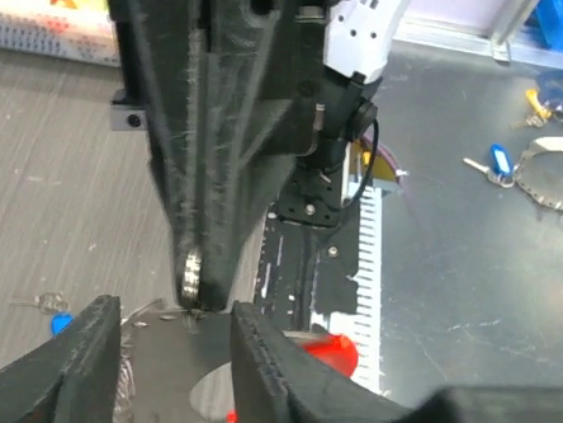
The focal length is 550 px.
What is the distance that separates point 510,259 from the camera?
0.652 meters

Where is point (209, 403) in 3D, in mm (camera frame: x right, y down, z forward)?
(-66, 175, 488)

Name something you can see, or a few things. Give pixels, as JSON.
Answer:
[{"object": "keyring", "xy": [192, 276]}]

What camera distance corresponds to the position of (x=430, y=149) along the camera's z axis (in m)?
0.727

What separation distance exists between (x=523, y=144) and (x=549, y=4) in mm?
256

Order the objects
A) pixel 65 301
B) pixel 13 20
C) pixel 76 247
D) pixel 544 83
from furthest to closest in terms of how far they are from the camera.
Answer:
1. pixel 544 83
2. pixel 13 20
3. pixel 76 247
4. pixel 65 301

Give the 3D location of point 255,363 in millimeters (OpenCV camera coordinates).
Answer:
(-5, 27, 97)

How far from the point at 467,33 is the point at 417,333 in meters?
0.502

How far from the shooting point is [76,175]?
1.966ft

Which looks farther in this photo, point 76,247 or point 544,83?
point 544,83

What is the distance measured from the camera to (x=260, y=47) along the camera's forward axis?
14.8 centimetres

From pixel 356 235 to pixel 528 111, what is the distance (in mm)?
336

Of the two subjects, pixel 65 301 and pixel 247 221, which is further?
pixel 65 301

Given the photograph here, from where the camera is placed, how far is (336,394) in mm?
82

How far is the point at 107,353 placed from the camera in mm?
119

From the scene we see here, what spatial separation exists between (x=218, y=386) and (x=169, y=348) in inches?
14.43

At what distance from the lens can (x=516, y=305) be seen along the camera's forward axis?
0.618m

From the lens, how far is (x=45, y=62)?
27.19 inches
